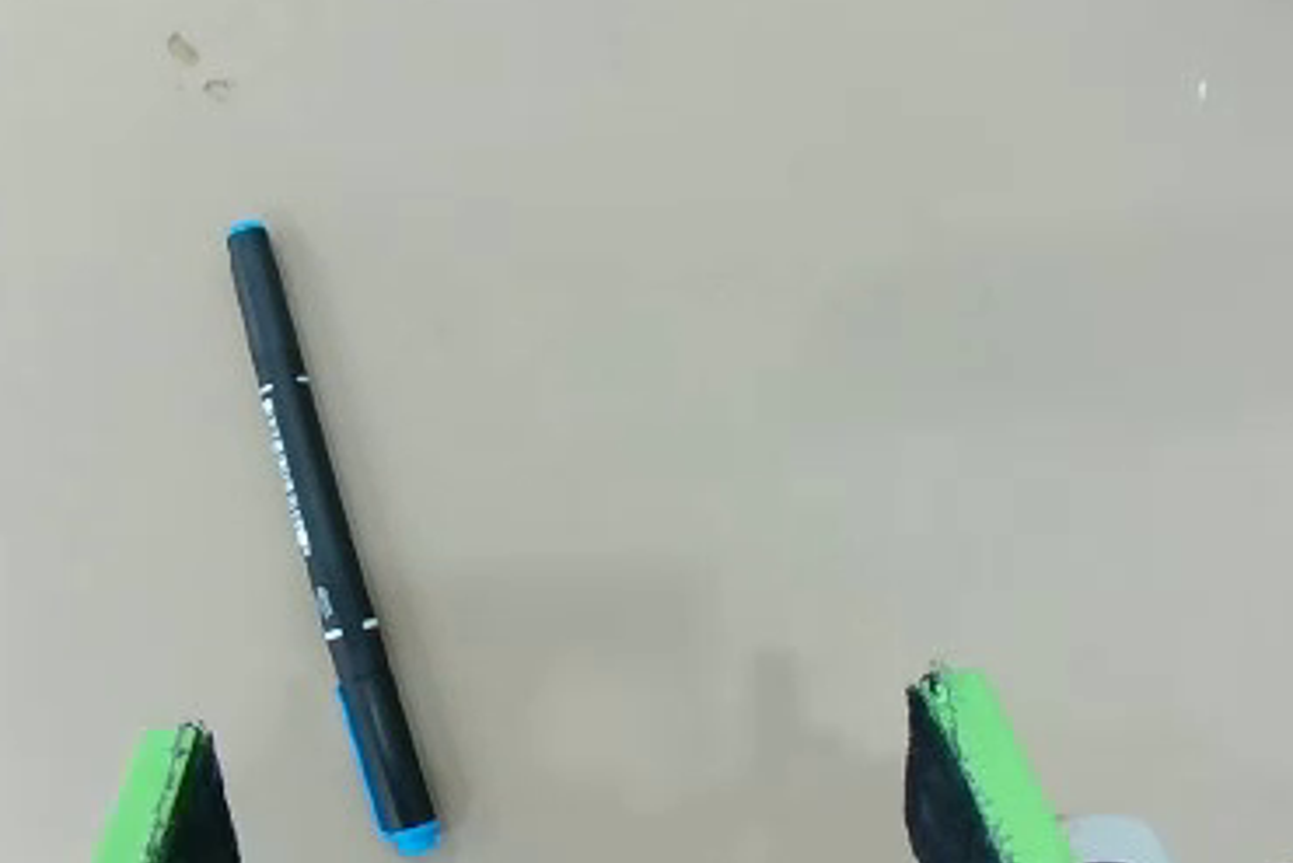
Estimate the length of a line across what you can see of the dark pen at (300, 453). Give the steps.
Real span ≈ 13.1 cm
Edges: (235, 225), (415, 853)
Span in pixels = √((415 − 235)² + (853 − 225)²) = 653 px
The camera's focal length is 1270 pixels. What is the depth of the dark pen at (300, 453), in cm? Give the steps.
Distance from the camera = focal length × real span ÷ span in pixels = 1270 × 13.1 ÷ 653 = 25.5 cm
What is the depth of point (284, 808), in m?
0.248
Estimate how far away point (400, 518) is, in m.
0.251
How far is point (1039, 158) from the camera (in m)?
0.237
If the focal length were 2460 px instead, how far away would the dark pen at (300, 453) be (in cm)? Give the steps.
Distance from the camera = focal length × real span ÷ span in pixels = 2460 × 13.1 ÷ 653 = 49.4 cm
